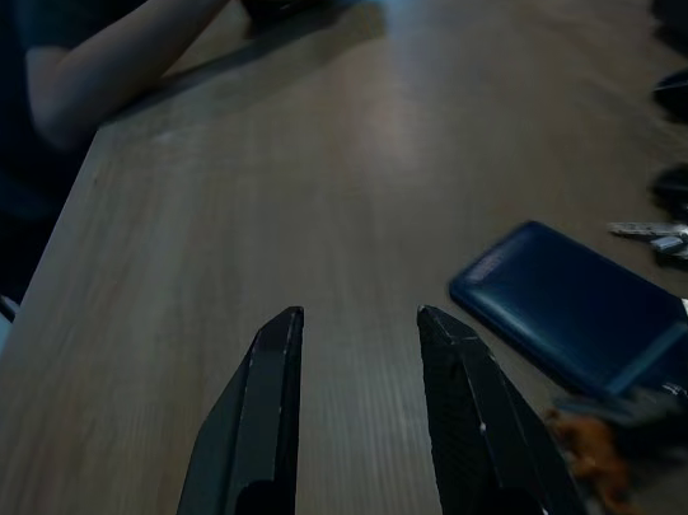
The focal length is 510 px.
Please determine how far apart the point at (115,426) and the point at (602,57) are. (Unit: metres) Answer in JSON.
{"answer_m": 0.451}

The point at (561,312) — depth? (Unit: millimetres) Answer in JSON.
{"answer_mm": 265}

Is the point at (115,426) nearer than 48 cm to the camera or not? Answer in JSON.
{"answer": true}

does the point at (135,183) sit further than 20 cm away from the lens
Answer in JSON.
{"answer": true}

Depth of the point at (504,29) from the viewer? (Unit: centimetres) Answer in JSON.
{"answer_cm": 47.7}

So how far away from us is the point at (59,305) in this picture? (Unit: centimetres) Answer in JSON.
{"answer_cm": 36.5}

